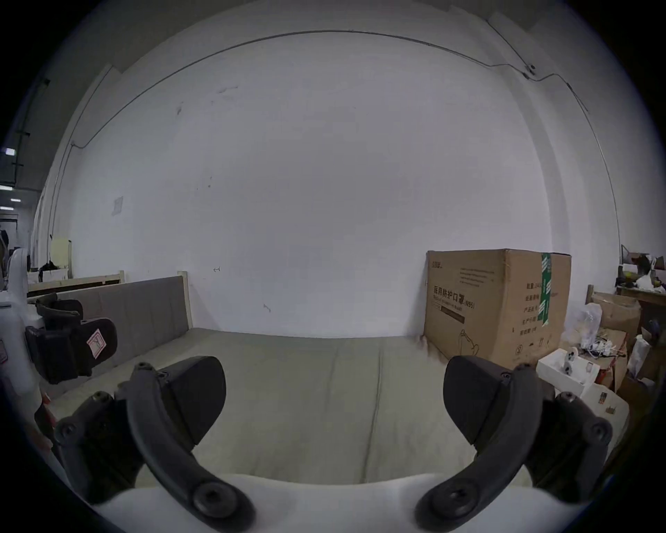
Compute the norm of the vector from pixel (x=190, y=184) to pixel (x=170, y=189). Give it in cm. No need to be exact. Digits only. 21
Compute the norm of the vector from pixel (x=248, y=296) to pixel (x=189, y=253). Give it in cm. No need to be exact. Digits only. 53
Compute the norm of the vector from pixel (x=230, y=400) to pixel (x=362, y=128). Give it in cm. No need to be exact. Digits only. 147
What depth would a depth sensor at the camera report for pixel (x=219, y=130)? Give it in cm. No need to be exact. Digits only. 103
Estimate the distance from the camera to pixel (x=170, y=189). Give it in cm. No need to be exact. Digits only. 107
Pixel (x=230, y=400): less than 30cm from camera? (yes/no) no
